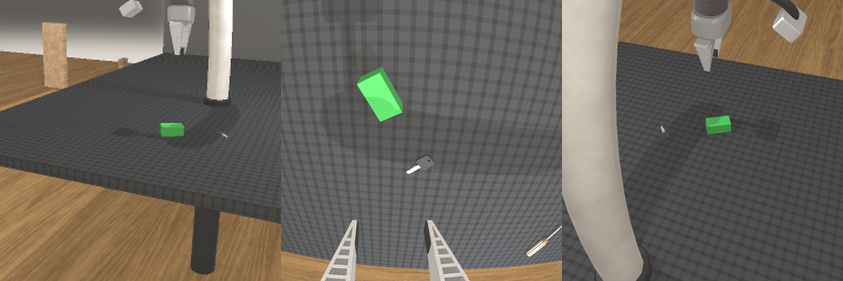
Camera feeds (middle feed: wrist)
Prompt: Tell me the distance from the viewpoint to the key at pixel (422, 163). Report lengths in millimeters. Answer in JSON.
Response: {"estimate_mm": 361}

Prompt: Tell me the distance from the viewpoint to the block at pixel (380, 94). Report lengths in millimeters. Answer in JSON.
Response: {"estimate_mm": 274}

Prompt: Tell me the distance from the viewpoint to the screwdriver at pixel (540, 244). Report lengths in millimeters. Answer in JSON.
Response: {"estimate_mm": 504}

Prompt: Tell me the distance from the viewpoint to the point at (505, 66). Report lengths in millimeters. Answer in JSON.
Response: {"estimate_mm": 285}

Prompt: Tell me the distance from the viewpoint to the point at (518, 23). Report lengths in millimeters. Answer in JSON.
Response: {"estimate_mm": 254}

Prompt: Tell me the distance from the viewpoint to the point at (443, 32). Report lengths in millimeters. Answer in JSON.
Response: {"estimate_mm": 260}

